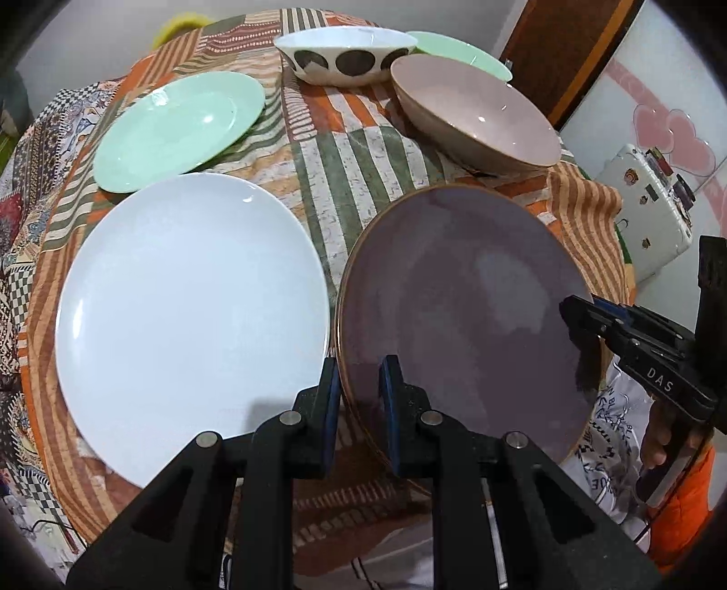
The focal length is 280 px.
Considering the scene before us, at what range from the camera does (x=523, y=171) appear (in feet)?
0.531

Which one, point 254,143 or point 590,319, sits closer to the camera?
point 590,319

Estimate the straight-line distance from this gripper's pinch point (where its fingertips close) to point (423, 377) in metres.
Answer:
0.029

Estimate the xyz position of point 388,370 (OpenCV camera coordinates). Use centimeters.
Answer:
(0.9, 2.9, 10.2)

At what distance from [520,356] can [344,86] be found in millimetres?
257

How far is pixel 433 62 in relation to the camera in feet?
0.617

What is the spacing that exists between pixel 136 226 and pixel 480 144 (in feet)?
0.746

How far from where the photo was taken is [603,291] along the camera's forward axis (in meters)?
0.193

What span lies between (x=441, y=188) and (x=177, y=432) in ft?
0.645

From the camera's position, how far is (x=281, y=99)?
0.194m

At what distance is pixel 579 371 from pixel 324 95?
292 millimetres

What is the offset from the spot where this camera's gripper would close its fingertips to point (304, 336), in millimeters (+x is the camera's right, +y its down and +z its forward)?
(-29, -14, 1)

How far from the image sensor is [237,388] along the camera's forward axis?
4.79 inches

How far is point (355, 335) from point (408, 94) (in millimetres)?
154

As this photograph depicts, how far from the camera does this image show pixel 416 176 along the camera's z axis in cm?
17.7

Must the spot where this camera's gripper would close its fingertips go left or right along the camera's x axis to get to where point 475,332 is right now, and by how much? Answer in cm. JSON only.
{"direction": "right", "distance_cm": 6.2}

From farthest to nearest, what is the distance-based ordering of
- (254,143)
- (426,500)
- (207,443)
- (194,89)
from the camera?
(194,89), (254,143), (426,500), (207,443)

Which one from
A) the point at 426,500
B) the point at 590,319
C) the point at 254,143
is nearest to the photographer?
the point at 426,500

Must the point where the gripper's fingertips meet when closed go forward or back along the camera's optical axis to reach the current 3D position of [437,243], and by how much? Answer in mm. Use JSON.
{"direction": "forward", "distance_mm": 20}

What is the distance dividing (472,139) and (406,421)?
0.157 m

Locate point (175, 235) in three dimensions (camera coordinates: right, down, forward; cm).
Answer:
(-11.8, -3.6, 14.3)

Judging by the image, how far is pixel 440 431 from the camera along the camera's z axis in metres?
0.069

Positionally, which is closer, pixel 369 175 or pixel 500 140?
pixel 369 175

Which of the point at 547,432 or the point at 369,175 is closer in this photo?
the point at 547,432

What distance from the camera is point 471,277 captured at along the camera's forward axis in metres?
0.155

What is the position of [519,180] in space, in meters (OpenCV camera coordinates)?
(0.130, -0.095, 0.194)

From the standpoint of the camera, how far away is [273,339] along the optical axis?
13.3 centimetres
